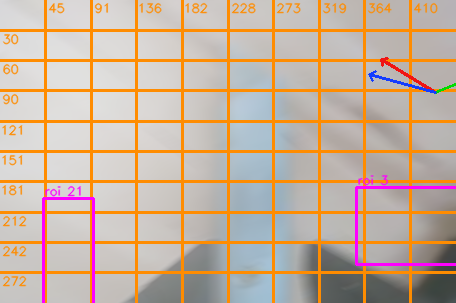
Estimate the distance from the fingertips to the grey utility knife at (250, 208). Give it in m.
0.044 m.
